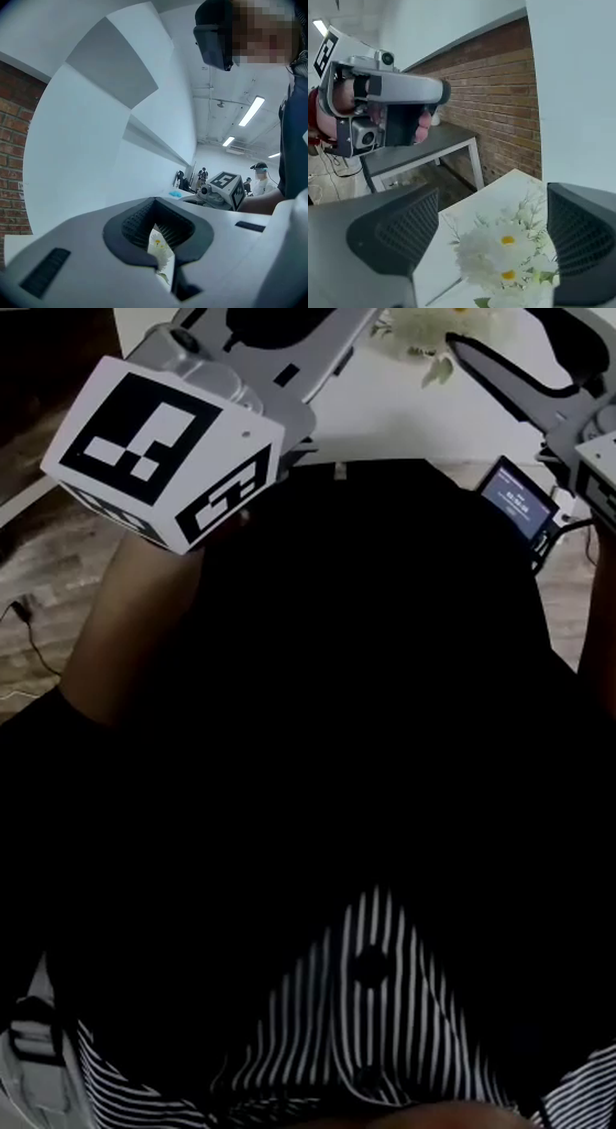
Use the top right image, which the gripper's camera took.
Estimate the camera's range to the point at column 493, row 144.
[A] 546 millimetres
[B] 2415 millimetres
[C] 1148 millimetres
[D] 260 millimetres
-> C
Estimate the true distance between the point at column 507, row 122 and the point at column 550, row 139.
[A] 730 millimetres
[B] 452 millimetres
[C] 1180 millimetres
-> B
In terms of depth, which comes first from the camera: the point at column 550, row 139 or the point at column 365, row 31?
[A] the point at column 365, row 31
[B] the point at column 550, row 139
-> B
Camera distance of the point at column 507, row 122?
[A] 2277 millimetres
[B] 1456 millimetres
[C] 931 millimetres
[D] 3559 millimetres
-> C
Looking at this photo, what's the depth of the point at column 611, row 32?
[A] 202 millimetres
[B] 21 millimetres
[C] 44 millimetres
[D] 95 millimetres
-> A
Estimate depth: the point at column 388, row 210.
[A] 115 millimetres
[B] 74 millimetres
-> B
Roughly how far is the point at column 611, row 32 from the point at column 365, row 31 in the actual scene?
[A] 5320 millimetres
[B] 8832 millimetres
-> A
